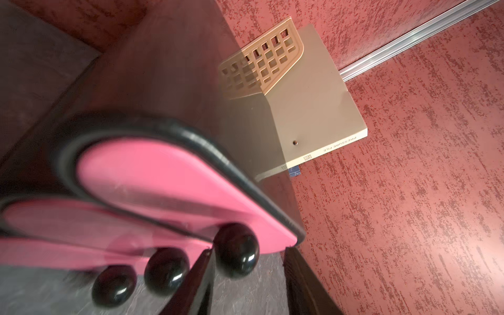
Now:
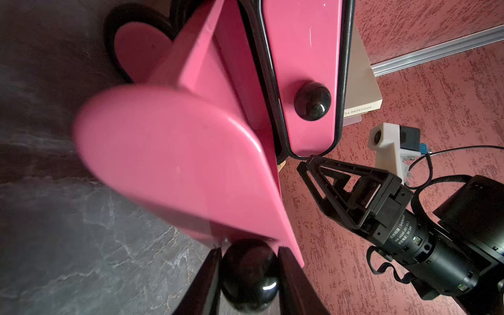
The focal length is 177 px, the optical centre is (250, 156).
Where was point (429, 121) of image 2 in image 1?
[440, 108]
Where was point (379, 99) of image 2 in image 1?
[364, 128]
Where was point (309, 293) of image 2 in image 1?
on the gripper
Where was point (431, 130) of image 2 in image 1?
[443, 118]
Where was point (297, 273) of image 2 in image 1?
on the gripper
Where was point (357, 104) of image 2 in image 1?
[339, 137]
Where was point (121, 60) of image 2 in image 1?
out of view
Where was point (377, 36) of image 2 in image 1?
[357, 33]
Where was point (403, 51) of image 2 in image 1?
[393, 37]
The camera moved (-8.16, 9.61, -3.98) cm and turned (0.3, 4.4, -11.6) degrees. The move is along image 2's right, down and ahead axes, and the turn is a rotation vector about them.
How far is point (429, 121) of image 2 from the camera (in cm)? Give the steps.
In image 1: (440, 108)
Lens distortion: small
Without the rotation = (440, 108) rotated by (-0.3, -4.4, 11.6) degrees = (418, 147)
Disparity in y = 147 - 121 = 26 px
Pixels from centre = 147 - 156 = -9 px
Depth = (focal length * move down - pixels from centre * move ahead) / disparity = (177 * 9.61 - (-9) * (-3.98)) / 26 = (1700.97 - 35.82) / 26 = 1665.15 / 26 = 64.0 cm
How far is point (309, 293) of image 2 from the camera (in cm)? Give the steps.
In image 1: it moves with the camera, so can't triangulate
Depth by eye: about 6.3 cm
